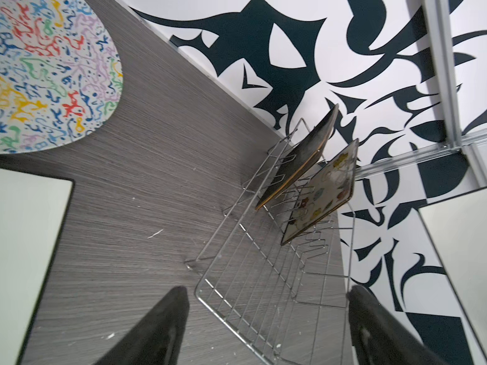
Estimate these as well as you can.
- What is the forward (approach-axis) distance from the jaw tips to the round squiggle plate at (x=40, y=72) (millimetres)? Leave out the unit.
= 215
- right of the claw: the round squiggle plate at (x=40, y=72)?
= No.
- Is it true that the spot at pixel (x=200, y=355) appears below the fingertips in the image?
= Yes.
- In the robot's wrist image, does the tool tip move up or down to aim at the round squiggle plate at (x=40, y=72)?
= up
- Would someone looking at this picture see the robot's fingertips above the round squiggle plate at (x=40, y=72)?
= No.
